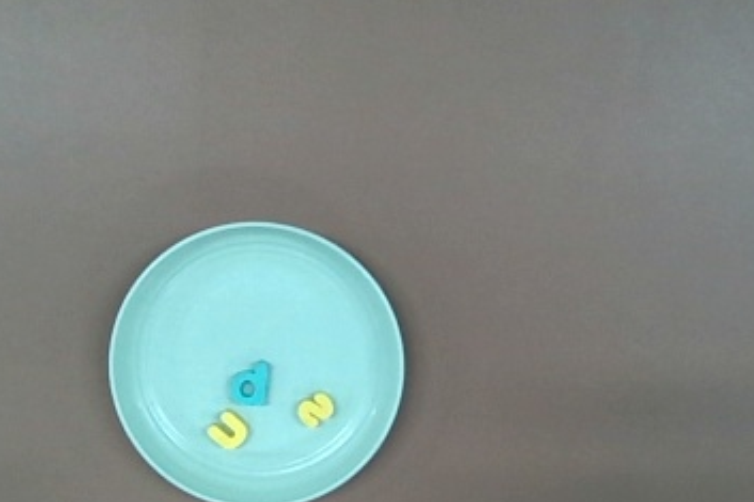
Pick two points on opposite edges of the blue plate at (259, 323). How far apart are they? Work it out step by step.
Physical size ≈ 19.8 cm
Edges: (110, 366), (402, 366)
Apparent size = 402 − 110 = 292 px
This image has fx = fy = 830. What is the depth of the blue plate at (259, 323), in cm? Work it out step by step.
Depth = focal length × physical size / apparent size = 830 × 19.8 / 292 = 56.3 cm
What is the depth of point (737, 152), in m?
0.559
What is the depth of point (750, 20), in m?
0.546
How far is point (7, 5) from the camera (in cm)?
54.3
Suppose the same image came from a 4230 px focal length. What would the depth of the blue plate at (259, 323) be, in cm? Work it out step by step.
Depth = focal length × physical size / apparent size = 4230 × 19.8 / 292 = 286.8 cm
